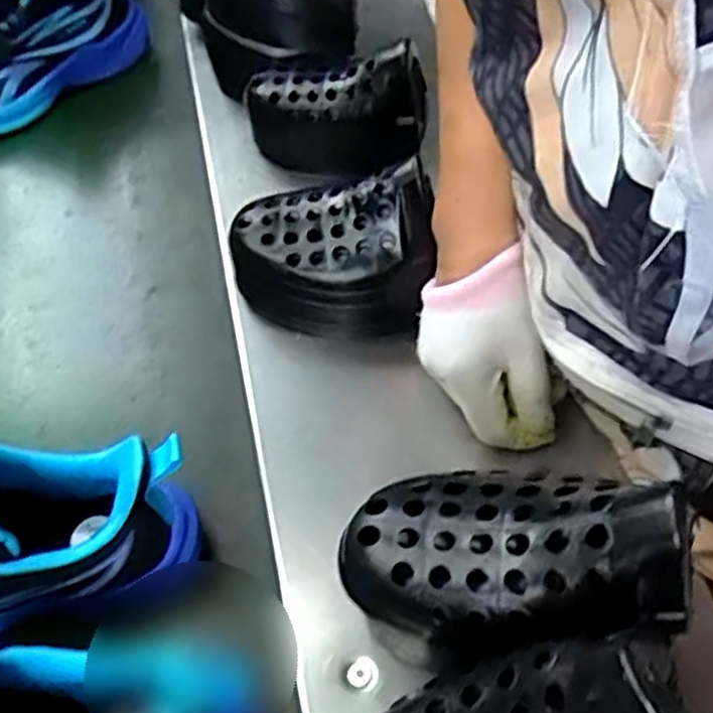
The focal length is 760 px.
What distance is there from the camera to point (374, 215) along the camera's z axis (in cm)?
50.0

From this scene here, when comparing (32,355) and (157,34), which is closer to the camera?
(32,355)

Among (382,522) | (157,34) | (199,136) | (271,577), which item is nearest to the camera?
(382,522)

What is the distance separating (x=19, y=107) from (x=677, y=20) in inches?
26.00

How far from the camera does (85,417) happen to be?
0.548 m

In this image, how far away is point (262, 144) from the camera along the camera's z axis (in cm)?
65.0

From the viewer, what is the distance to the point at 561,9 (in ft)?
0.853

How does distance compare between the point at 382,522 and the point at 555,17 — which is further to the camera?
the point at 382,522

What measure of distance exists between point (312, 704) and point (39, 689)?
13.9 centimetres

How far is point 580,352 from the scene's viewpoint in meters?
0.409

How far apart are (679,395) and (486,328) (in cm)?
11.3

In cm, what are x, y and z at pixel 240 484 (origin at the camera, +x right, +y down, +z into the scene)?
(-7.5, 8.3, 48.2)

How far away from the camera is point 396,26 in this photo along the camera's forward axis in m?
0.831

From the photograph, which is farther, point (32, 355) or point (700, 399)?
point (32, 355)

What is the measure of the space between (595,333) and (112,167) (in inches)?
19.26

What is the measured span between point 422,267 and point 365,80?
16.6 centimetres

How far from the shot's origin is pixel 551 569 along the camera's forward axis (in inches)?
10.36

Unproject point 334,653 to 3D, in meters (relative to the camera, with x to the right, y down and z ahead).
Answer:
(-0.012, 0.164, 0.409)

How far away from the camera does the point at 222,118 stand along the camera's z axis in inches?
27.21

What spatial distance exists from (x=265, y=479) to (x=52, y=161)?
1.366 ft

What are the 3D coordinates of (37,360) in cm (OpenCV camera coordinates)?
(-24.1, 0.3, 56.2)

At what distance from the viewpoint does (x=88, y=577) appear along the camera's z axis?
384 millimetres

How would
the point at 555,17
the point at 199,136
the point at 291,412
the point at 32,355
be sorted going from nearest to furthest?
the point at 555,17, the point at 291,412, the point at 32,355, the point at 199,136
